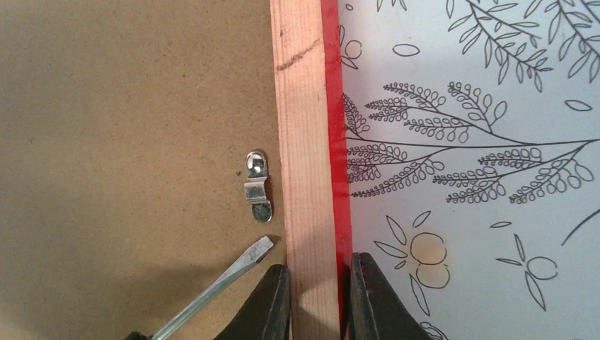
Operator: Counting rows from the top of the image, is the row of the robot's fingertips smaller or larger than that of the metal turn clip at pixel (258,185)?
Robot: Larger
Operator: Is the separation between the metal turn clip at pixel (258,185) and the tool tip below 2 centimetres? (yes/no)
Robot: No
